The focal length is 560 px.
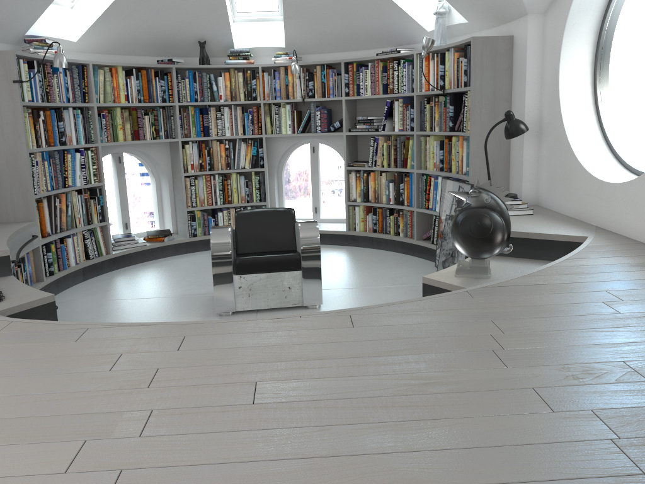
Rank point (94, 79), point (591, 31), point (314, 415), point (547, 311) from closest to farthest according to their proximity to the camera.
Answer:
point (314, 415), point (547, 311), point (591, 31), point (94, 79)

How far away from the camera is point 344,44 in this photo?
619cm

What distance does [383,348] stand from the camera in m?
1.86

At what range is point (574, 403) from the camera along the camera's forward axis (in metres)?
1.47

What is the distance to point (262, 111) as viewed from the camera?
627cm

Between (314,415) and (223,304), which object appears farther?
(223,304)

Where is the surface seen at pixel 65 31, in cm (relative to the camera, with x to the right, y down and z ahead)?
(-242, -182, 526)

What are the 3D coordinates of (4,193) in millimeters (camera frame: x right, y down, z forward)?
(-2605, -258, 4577)

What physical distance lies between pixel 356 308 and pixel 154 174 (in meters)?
4.78

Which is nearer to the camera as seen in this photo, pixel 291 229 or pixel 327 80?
pixel 291 229

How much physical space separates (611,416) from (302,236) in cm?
299

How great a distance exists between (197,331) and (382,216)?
4.23m

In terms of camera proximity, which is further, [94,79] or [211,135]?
[211,135]

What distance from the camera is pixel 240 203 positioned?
6.43 metres

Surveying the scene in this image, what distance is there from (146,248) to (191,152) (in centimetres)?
116

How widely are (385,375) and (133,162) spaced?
24.5m

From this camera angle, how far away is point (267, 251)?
459 centimetres

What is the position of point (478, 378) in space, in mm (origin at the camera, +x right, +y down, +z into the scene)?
(455, 446, 1628)

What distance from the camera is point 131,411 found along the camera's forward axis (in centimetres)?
151

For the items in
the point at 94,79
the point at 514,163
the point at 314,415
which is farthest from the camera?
the point at 94,79

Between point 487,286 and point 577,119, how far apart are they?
220cm

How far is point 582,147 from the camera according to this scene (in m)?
3.94

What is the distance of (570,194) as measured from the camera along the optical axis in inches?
157
